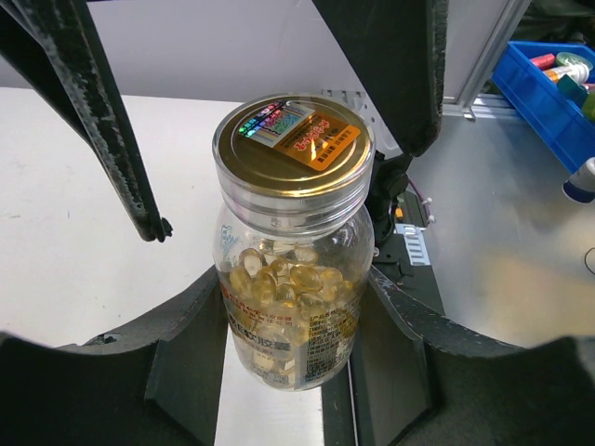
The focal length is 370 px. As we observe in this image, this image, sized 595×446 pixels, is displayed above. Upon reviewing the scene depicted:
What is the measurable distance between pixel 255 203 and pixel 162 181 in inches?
20.50

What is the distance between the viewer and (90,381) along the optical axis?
5.0 cm

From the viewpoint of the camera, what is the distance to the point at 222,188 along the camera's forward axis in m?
0.091

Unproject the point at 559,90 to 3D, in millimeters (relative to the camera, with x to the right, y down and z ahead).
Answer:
(469, -249, 652)

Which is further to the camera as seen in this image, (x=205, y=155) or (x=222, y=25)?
(x=222, y=25)

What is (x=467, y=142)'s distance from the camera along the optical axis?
685 mm

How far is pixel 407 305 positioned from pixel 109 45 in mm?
770

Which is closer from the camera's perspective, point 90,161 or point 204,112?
point 90,161

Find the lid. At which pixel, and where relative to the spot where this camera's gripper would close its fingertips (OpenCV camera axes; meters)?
(293,153), offset (0.000, -0.034, -0.065)

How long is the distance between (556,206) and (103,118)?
0.716 metres

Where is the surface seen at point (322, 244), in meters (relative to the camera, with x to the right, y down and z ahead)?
(0.006, 0.004, 0.098)

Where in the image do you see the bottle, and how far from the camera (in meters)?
(296, 321), 0.109 meters

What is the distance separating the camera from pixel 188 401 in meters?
0.087

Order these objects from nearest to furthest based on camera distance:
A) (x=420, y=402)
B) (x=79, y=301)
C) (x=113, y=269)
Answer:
(x=420, y=402), (x=79, y=301), (x=113, y=269)

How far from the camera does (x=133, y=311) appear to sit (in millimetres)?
435

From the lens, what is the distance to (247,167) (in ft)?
0.271

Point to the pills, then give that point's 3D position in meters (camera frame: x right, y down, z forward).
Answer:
(279, 288), at (-0.006, 0.017, 0.102)

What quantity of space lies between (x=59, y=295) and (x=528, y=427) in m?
0.511

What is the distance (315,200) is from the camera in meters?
0.081

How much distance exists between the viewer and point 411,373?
0.074 meters
